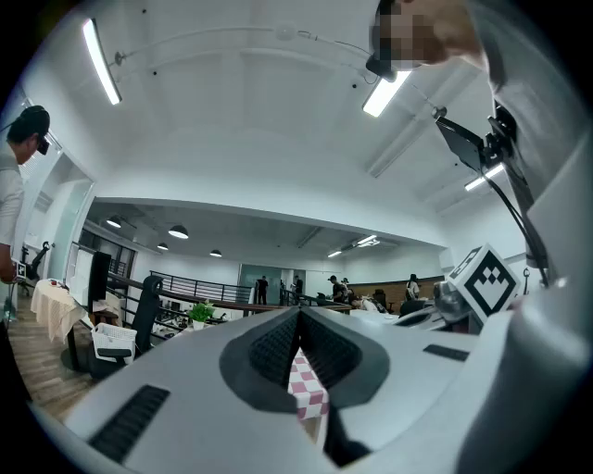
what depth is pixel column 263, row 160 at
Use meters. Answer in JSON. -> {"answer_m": 2.041}
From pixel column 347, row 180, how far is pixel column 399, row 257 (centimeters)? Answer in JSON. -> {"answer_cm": 391.3}
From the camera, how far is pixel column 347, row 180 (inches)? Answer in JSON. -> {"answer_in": 91.4}
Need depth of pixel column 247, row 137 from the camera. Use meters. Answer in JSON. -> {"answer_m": 2.122}
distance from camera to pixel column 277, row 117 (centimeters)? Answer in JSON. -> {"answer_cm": 190.6}
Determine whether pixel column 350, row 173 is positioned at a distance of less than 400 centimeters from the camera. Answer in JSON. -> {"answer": true}
